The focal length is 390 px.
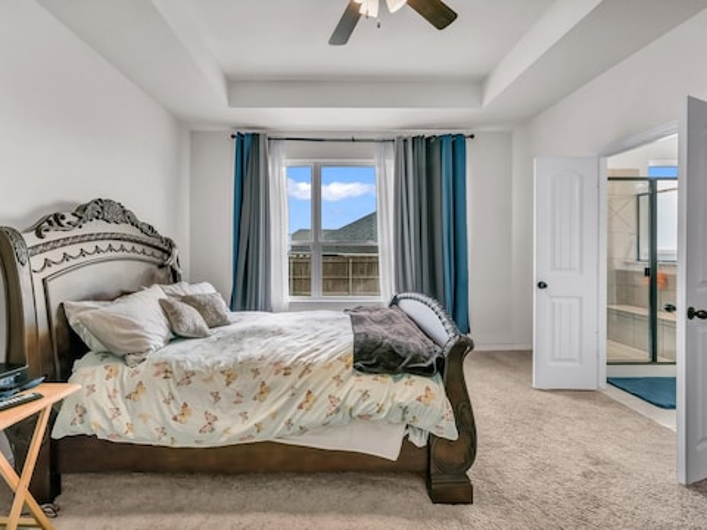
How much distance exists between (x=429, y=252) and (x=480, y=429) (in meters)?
2.15

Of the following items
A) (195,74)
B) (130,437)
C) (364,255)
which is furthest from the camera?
(364,255)

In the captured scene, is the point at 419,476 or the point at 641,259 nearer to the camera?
the point at 419,476

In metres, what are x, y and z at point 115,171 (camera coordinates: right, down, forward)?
(-1.87, -0.74, 2.93)

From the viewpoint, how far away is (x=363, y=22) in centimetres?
284

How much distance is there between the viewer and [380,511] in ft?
5.93

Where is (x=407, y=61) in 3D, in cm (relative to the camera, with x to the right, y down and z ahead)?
(45, -178, 344)

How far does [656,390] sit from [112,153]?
4910 mm

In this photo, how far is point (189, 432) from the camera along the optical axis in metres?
1.82

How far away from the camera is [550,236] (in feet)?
11.5

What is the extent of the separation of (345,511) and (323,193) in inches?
134

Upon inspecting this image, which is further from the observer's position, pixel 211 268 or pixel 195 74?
pixel 211 268

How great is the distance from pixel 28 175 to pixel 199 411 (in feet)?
5.40

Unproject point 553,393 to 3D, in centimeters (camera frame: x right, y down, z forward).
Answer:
(165, 108, 339)

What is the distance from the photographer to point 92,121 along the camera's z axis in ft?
8.57

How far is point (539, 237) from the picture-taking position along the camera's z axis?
11.5 feet

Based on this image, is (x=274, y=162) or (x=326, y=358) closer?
(x=326, y=358)

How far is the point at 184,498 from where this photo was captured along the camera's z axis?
1845 millimetres

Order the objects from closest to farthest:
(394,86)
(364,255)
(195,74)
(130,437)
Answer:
(130,437) < (195,74) < (394,86) < (364,255)

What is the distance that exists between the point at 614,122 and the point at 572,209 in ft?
2.36

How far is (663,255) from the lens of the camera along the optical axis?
14.3ft

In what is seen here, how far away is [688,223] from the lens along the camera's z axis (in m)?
2.12

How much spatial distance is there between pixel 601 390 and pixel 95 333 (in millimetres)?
3855
